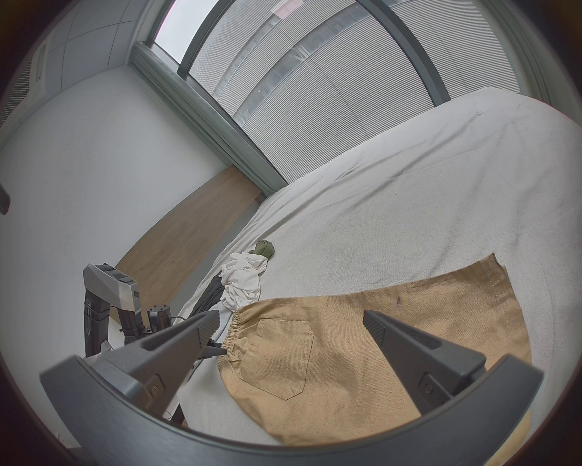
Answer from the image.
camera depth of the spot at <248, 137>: 1.254 m
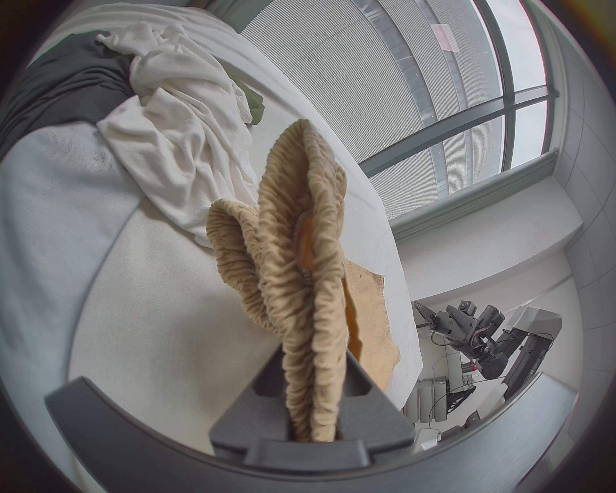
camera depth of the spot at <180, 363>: 0.084 m
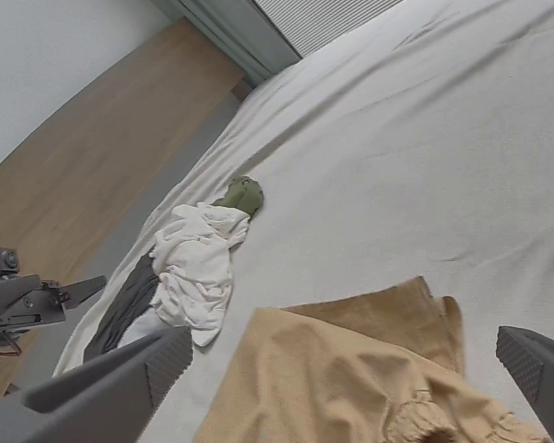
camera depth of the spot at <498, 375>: 0.160 m
